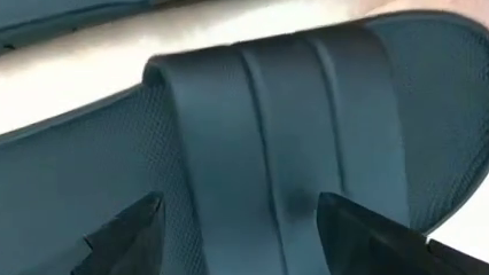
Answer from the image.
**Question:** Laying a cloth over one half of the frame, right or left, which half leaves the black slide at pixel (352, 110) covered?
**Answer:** right

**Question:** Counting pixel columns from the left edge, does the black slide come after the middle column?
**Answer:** yes

